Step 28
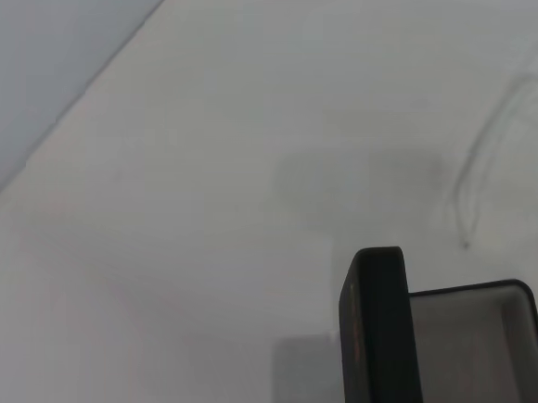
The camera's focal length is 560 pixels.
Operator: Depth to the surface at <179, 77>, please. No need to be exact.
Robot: around 426 mm
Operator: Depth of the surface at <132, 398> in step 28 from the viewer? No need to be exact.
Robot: around 310 mm
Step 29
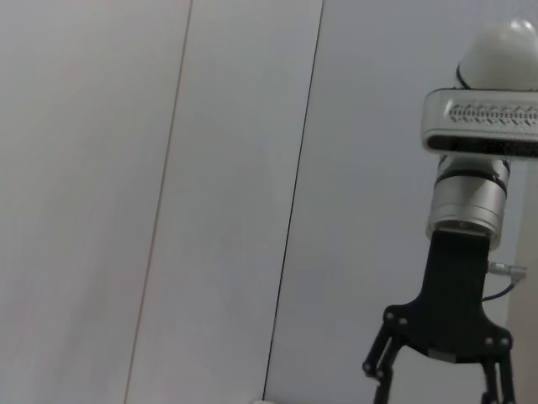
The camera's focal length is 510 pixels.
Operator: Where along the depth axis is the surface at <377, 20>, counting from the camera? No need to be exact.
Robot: around 889 mm
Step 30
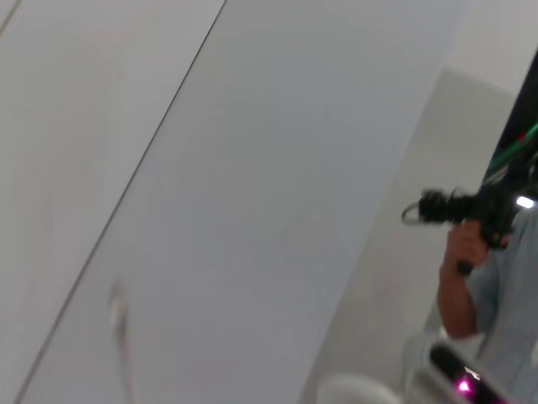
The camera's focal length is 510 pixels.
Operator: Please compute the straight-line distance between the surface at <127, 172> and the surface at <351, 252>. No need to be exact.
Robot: around 363 mm
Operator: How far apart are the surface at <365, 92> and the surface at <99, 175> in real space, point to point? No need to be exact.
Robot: around 425 mm
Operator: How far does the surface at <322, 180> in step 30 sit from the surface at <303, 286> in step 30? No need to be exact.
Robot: around 166 mm
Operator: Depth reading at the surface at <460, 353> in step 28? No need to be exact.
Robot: around 294 mm
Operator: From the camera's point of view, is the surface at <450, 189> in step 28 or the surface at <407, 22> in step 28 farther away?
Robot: the surface at <407, 22> in step 28
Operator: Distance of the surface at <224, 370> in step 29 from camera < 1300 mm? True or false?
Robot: true
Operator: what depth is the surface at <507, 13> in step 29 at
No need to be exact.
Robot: around 826 mm
